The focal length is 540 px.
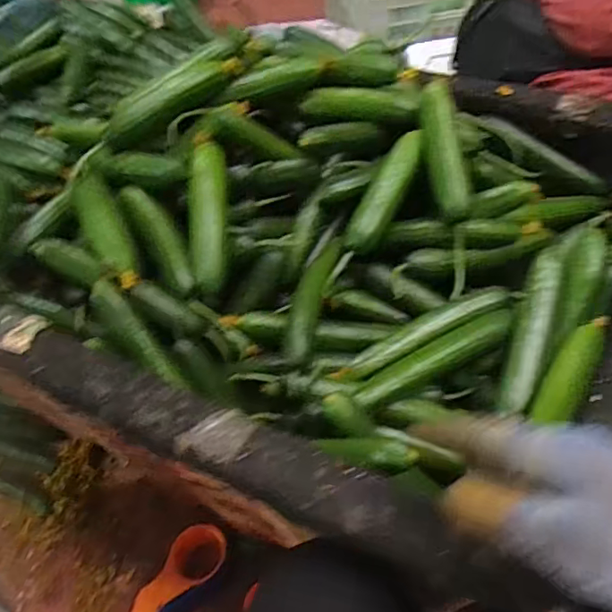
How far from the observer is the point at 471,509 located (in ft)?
0.827

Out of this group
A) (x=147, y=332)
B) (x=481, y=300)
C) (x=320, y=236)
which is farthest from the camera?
(x=320, y=236)

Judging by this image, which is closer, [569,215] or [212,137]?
[212,137]

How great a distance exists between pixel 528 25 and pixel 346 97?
0.377m

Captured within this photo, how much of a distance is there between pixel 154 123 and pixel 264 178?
133 millimetres

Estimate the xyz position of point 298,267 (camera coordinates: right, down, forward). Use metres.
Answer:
(-0.009, -0.043, 0.607)

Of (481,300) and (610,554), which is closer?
(610,554)

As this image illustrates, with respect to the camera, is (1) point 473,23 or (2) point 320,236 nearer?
(2) point 320,236

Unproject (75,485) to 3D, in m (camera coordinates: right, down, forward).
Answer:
(-0.388, 0.302, 0.908)

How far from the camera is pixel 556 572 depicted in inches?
9.14

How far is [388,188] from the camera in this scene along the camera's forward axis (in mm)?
574

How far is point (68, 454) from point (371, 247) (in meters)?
0.687

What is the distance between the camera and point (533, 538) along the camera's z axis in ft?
0.780

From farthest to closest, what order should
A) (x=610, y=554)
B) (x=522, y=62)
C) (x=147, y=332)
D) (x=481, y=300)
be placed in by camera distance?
(x=522, y=62) > (x=481, y=300) > (x=147, y=332) > (x=610, y=554)

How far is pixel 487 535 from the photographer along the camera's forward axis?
0.247 meters

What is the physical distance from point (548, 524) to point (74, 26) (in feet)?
3.011

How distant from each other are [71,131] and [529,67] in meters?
0.675

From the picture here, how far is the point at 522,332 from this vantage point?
51.4cm

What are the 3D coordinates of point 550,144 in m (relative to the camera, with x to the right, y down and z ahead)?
(0.309, -0.204, 0.680)

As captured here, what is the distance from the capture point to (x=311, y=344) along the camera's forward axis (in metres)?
0.508

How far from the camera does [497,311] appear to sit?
1.775 feet

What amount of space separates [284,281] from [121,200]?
19.8 cm

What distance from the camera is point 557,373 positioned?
47.2 cm
